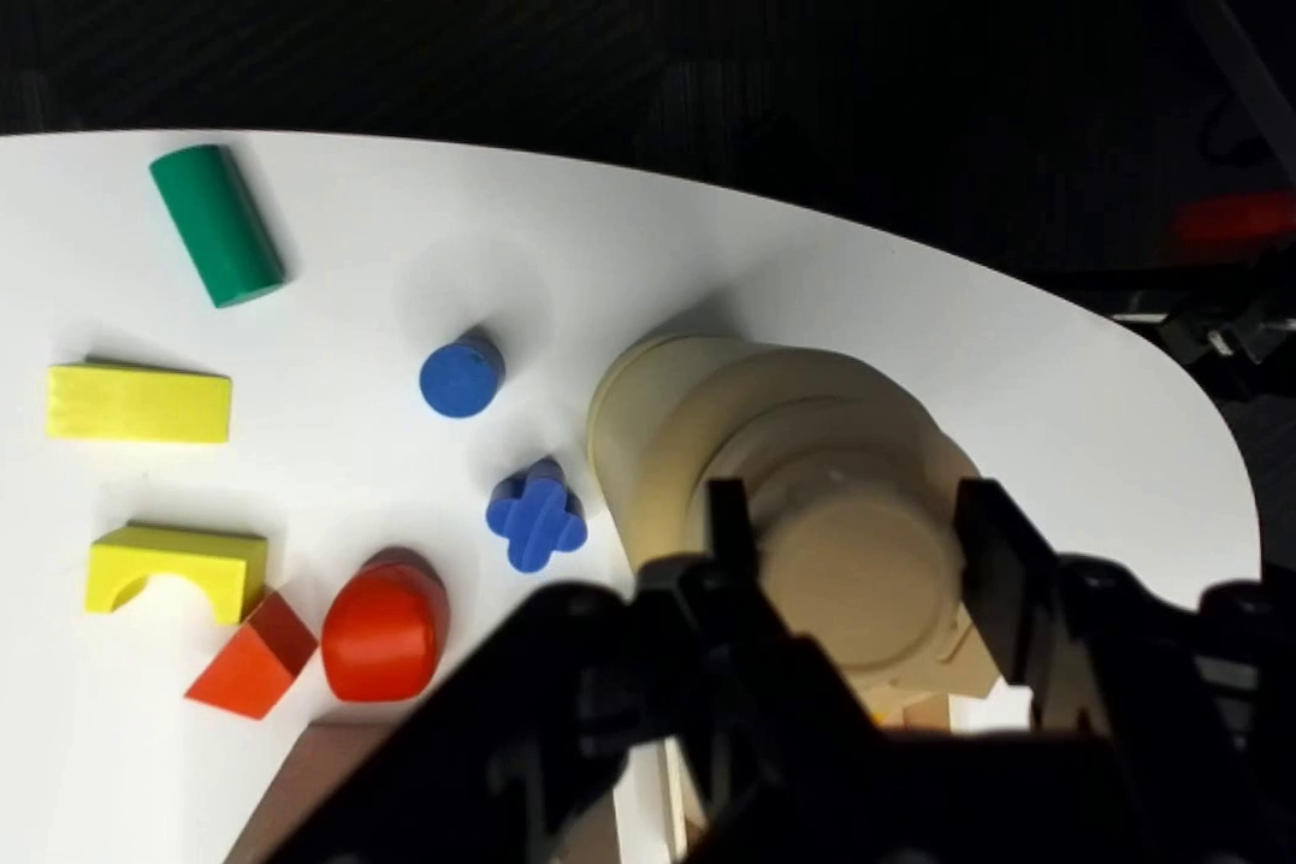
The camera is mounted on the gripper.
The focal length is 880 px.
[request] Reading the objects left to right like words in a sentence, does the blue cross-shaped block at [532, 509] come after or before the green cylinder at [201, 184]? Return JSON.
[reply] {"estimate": "after"}
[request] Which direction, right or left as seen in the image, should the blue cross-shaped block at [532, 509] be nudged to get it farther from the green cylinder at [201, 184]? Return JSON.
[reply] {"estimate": "right"}
